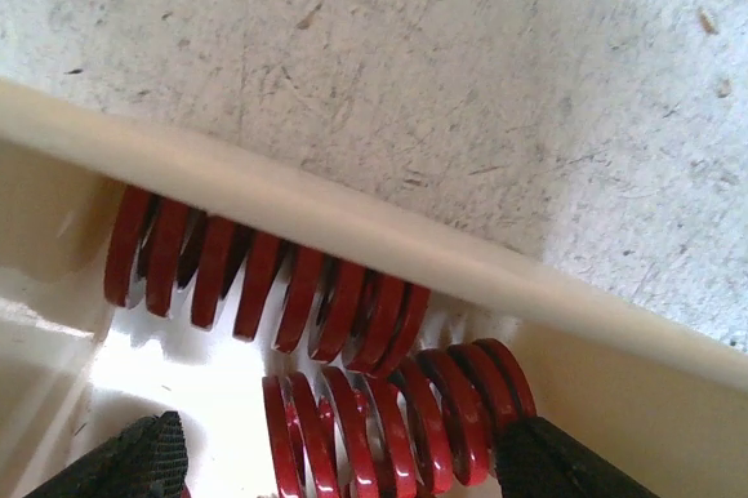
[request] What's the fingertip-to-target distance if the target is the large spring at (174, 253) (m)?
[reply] 0.048
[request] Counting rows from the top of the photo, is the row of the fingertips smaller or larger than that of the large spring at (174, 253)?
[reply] larger
